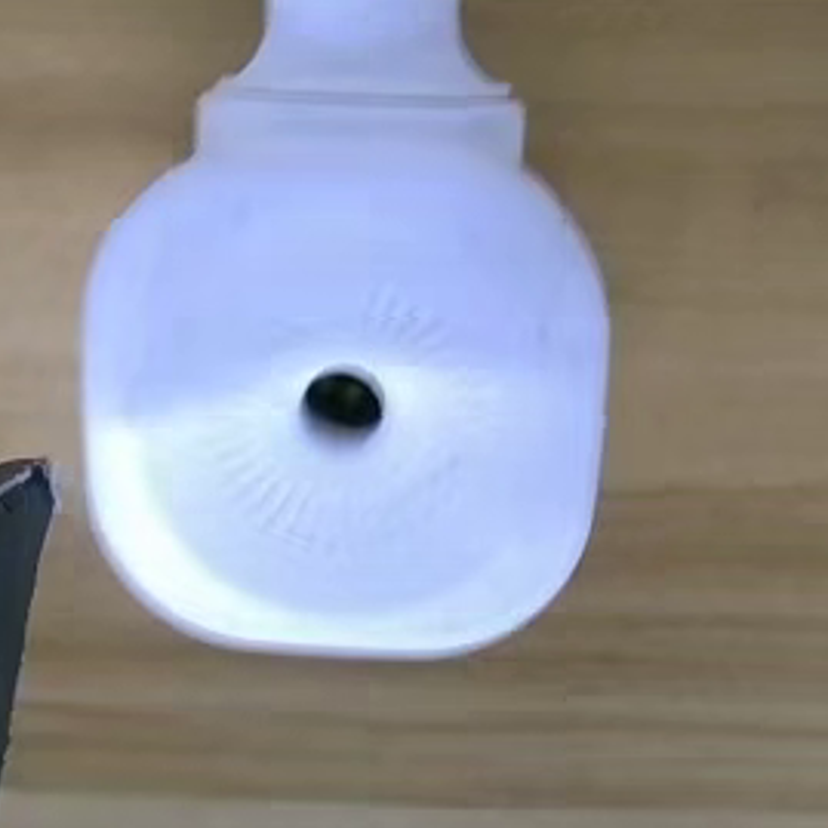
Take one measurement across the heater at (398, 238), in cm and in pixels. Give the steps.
Actual size ≈ 4.7 cm
Opposite edges: (106, 238), (583, 238)
Size in pixels = 583 - 106 = 477 px
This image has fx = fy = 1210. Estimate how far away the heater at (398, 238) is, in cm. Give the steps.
Depth = focal length * actual size / size in pixels = 1210 * 4.7 / 477 = 11.9 cm
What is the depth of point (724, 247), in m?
0.15
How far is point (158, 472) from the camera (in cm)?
11.5
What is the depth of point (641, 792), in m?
0.17
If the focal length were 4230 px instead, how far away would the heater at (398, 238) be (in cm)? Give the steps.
Depth = focal length * actual size / size in pixels = 4230 * 4.7 / 477 = 41.7 cm
